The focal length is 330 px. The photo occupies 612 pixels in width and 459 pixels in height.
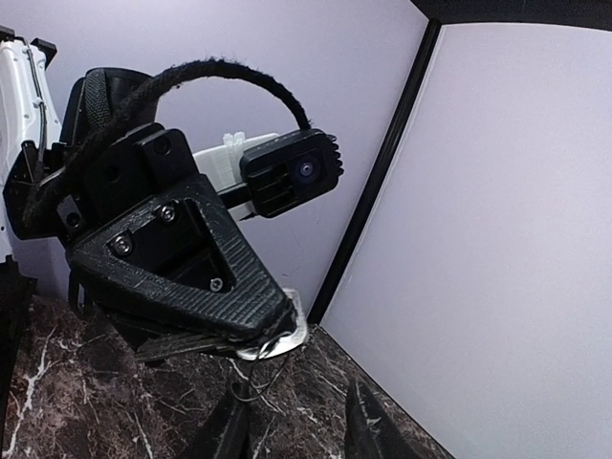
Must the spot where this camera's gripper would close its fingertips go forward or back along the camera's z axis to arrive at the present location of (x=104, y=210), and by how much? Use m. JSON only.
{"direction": "forward", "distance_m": 0.021}

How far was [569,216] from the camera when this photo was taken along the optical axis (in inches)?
17.95

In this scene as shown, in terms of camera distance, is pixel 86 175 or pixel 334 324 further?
pixel 334 324

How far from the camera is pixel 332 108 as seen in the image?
2.373 feet

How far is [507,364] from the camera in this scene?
1.619ft

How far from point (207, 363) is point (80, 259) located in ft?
1.68

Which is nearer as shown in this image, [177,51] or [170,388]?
[170,388]

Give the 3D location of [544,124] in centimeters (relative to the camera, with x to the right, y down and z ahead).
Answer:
(50.6, -21.5, 51.3)

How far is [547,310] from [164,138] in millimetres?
635

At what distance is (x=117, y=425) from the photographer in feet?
1.09

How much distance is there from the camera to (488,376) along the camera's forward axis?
51.6 centimetres

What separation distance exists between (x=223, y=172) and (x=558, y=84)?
722 mm

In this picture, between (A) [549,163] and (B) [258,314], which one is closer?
(B) [258,314]

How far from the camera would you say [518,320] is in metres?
0.50

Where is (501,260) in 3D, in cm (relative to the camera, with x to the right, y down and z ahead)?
(40.2, 5.9, 55.6)

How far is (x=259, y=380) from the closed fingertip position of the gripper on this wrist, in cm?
52.2

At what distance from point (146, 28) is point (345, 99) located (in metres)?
0.47

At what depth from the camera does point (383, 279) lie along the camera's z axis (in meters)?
0.78

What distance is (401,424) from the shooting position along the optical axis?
66mm

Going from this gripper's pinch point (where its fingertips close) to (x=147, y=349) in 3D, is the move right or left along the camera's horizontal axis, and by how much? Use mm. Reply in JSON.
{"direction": "left", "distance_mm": 52}

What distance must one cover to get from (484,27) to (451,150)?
0.37 metres

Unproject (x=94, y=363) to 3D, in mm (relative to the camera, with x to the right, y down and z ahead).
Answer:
(-313, 206, 411)

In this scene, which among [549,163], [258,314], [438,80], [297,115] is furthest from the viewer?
[438,80]

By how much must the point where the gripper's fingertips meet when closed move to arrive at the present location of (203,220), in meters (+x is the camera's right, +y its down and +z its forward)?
(-0.033, -0.055, 0.019)

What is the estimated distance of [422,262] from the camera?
706mm

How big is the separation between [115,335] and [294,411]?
34.0 cm

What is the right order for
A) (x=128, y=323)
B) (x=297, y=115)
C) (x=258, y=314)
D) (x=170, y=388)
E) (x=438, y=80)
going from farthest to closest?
(x=438, y=80) > (x=170, y=388) > (x=297, y=115) > (x=128, y=323) > (x=258, y=314)
